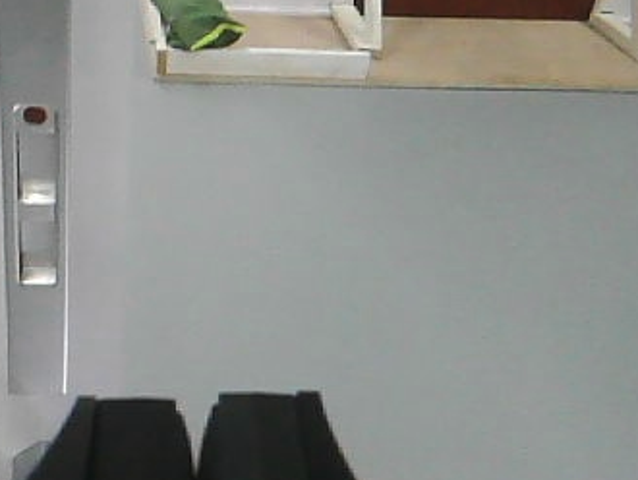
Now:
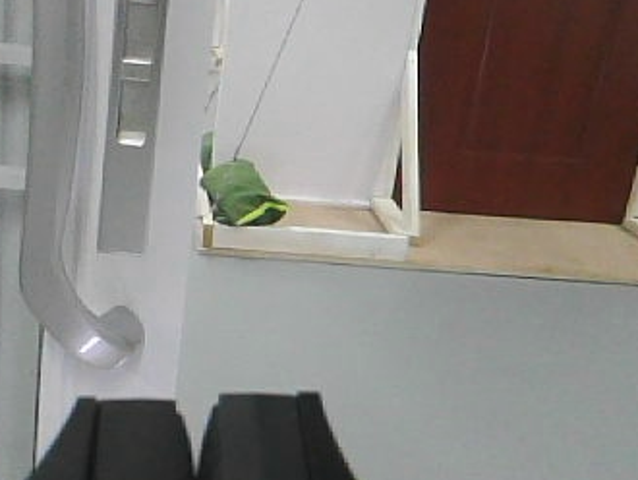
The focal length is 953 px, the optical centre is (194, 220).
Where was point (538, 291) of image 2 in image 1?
[501, 105]
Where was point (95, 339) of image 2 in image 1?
out of view
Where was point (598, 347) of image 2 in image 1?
[558, 167]
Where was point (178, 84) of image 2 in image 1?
[89, 219]
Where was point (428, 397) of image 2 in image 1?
[388, 237]
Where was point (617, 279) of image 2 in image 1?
[581, 86]
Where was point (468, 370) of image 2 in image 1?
[429, 203]
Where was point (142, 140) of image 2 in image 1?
[51, 277]
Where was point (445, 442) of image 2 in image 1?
[404, 286]
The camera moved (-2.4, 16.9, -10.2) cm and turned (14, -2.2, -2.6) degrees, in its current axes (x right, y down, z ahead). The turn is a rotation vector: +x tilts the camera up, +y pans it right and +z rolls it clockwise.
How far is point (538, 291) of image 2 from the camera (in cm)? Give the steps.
In image 1: (501, 105)
Lens distortion: small
Without the rotation = (501, 105) rotated by (-14, 2.2, 2.6) degrees = (542, 354)
Parallax in y = 354 − 291 = 63 px
Pixels from centre = 354 − 220 = 134 px
Depth = (focal length × move down − pixels from centre × move ahead) / parallax = (953 × 16.9 − 134 × (-10.2)) / 63 = (16105.7 − (-1366.8)) / 63 = 17472.5 / 63 = 277.3 cm
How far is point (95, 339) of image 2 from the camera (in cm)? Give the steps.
In image 1: out of view, so can't triangulate
Depth by eye ≈ 51.3 cm
